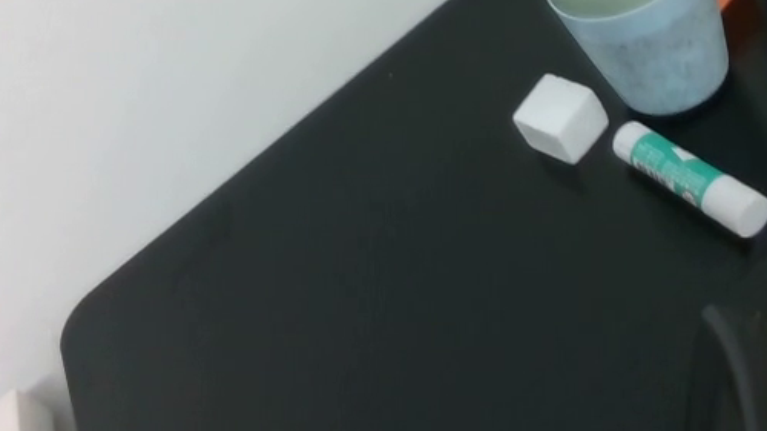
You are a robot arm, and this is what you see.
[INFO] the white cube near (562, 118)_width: 4.4 centimeters
